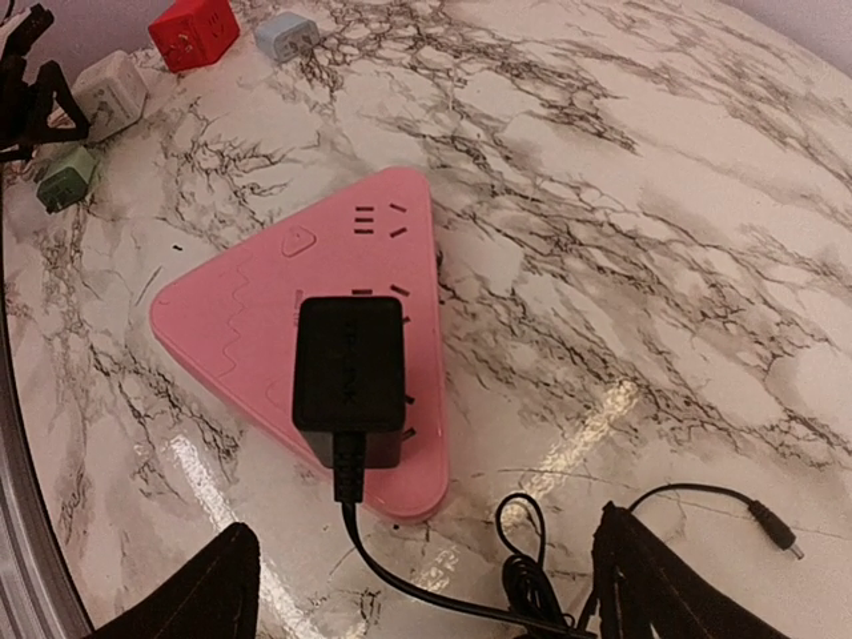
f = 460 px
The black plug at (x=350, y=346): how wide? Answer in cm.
The black plug at (x=350, y=346): about 2.6cm.

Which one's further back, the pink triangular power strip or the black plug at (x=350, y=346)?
Looks like the pink triangular power strip.

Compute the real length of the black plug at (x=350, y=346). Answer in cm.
Around 4.9cm, longest side.

